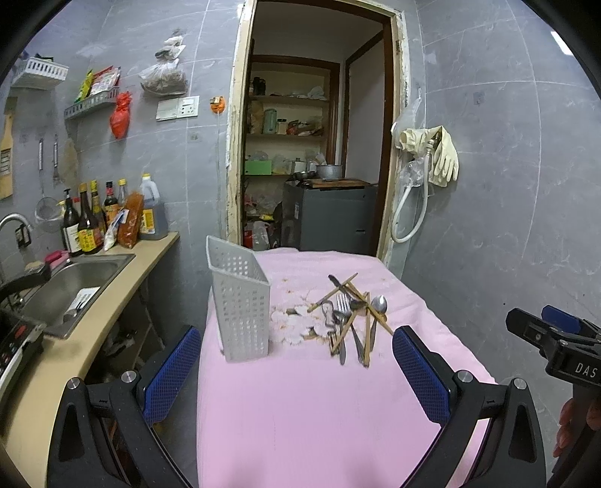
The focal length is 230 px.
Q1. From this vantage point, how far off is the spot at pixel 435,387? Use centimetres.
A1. 6.2 centimetres

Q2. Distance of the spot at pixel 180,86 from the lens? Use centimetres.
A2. 57.9 centimetres

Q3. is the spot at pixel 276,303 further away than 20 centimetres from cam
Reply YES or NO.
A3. YES

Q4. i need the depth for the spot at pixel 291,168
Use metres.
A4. 1.976 metres

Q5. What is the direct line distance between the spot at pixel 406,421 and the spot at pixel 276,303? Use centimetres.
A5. 33.3 centimetres

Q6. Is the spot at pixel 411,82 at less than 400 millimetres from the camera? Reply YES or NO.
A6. NO

